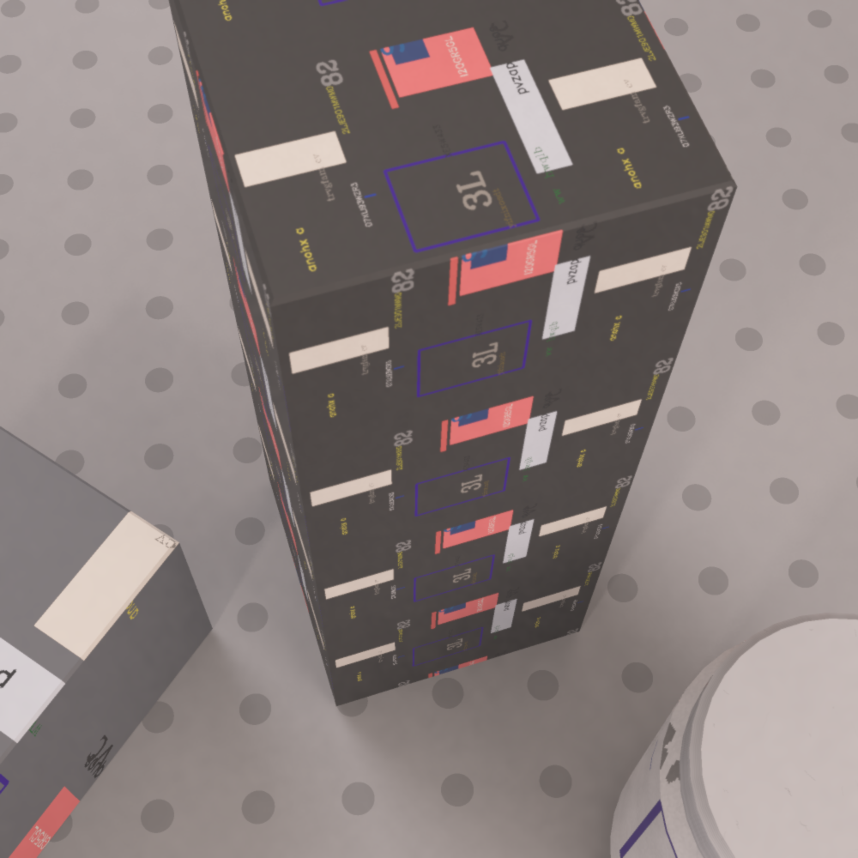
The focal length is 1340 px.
Point x=265, y=556 and the box at pixel x=450, y=299 are 0.206 m apart.
The depth of the box at pixel x=450, y=299 is 0.205 m.
The vector from point x=31, y=456 to point x=253, y=459 has a length of 0.087 m.
The depth at point x=31, y=456 is 0.337 m.
Point x=425, y=32 sits 0.215 m from the camera.
The direct distance between point x=425, y=32 and point x=487, y=620 works out to 0.178 m.
Looking through the camera, point x=253, y=459 is about 0.411 m away.
Point x=289, y=546 has a depth from the camera of 0.392 m.
